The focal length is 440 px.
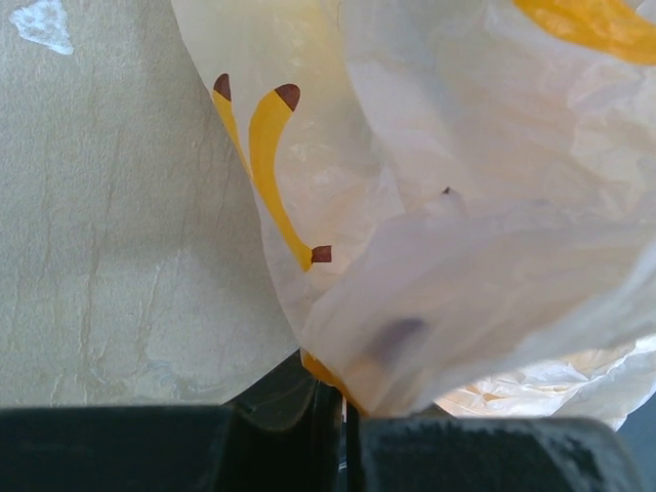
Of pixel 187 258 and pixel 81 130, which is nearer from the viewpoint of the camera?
pixel 81 130

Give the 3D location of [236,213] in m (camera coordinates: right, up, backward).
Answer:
(-0.042, 0.015, -0.209)

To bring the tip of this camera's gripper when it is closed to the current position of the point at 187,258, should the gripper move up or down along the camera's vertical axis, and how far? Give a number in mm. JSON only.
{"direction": "up", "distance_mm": 20}

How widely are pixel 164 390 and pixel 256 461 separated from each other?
7.51 inches

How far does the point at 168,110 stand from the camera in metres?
0.185

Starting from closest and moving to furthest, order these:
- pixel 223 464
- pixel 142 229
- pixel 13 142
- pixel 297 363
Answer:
1. pixel 223 464
2. pixel 297 363
3. pixel 13 142
4. pixel 142 229

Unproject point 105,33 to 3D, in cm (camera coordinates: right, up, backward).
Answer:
(-8.1, 7.7, -16.8)

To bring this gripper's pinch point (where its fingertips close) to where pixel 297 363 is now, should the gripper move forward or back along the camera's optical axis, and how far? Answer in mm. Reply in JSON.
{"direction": "back", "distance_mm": 48}

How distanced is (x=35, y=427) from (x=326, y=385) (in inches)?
2.38

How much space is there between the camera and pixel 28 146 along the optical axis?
6.61 inches

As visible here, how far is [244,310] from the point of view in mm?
225

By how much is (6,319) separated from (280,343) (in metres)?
0.117

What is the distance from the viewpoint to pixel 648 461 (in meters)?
0.532

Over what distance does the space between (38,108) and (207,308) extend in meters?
0.103

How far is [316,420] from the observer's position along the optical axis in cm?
7.3

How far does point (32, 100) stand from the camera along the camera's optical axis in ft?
0.541

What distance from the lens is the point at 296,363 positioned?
0.101 metres

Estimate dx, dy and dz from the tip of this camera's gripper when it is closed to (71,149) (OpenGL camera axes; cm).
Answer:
(-10.3, 6.2, -2.6)

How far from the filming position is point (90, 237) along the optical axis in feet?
0.607

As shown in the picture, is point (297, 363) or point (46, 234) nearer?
point (297, 363)

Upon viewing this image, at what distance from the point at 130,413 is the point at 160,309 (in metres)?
0.181

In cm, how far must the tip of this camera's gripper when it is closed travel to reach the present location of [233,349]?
10.0

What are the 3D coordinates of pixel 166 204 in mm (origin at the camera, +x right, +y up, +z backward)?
(-68, 18, -194)

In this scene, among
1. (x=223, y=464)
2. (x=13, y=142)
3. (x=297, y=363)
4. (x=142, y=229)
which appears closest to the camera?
(x=223, y=464)

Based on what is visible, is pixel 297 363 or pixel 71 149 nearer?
pixel 297 363

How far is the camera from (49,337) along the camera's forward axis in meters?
0.189

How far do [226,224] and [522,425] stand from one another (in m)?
0.188
